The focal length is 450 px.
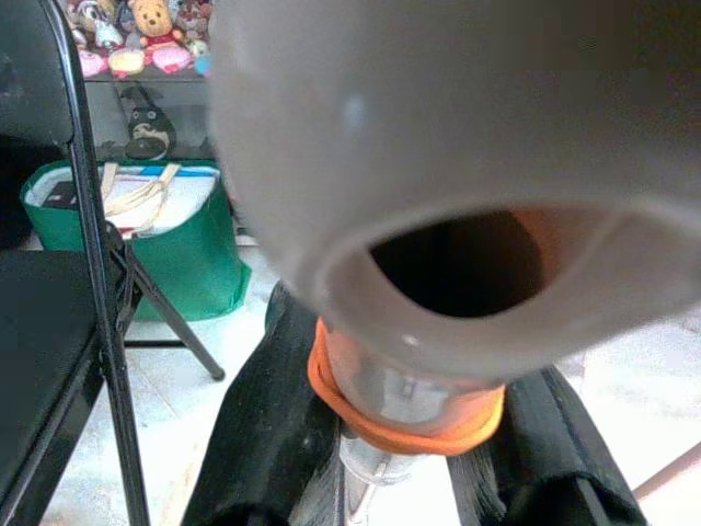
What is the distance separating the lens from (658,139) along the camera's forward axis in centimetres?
4.6

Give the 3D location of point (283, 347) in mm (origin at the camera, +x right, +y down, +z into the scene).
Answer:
(-11, 13, 69)

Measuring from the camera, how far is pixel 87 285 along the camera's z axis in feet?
1.709

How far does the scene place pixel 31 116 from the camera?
406 millimetres

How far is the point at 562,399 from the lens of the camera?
0.216ft

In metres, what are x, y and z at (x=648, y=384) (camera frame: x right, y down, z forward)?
(0.604, 0.250, 0.921)

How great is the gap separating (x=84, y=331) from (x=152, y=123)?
835 mm

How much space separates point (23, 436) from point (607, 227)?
49.6cm

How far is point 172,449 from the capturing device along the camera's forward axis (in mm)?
801

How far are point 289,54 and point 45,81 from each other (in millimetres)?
456

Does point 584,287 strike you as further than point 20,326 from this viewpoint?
No

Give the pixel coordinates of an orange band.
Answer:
(408, 430)

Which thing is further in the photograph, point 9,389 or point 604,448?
point 9,389

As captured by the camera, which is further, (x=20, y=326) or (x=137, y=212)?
(x=137, y=212)

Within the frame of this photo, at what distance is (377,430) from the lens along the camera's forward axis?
0.200 feet

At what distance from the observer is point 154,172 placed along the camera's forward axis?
0.964m

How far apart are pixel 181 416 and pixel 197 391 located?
0.055 m

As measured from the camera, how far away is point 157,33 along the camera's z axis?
2.965 ft
